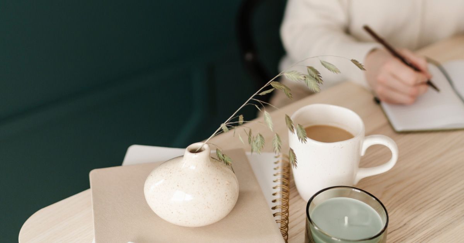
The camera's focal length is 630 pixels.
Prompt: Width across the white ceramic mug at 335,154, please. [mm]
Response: 98

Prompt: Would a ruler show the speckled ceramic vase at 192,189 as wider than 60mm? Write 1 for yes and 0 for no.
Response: 1

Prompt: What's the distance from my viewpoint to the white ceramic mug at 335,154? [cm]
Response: 74

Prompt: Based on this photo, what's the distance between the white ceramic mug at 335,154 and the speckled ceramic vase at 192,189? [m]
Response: 0.17

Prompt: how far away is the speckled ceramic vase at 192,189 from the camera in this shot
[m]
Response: 0.69

